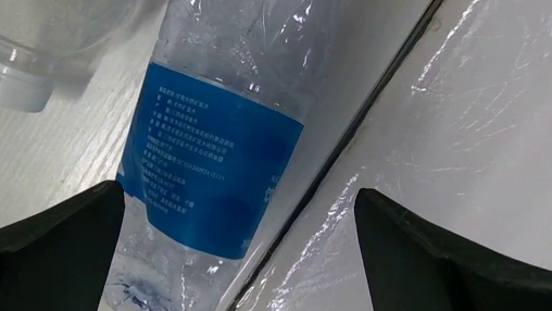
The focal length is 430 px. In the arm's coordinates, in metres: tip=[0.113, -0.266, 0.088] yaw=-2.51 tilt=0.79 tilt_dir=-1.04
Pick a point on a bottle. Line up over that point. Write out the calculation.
Bottle: pixel (236, 74)
Spot straight below the gripper: (234, 182)
Error right in the image ≈ 0.001 m
Error up in the image ≈ 0.042 m
Image right, in the arm's axes = (cos(yaw), sin(yaw)) = (cos(-2.51), sin(-2.51)) = (-0.807, -0.590)
Image up, in the arm's axes = (-sin(yaw), cos(yaw)) = (0.590, -0.807)
Move = error right × image right + error up × image up = 0.001 × (-0.807, -0.590) + 0.042 × (0.590, -0.807) = (0.024, -0.034) m
New position = tip + move = (0.113, -0.266) + (0.024, -0.034) = (0.137, -0.300) m
Distance to move = √(0.024² + (-0.034)²) = 0.042 m
Already lined up (within 0.02 m)? 0.042 ≥ 0.02, so no
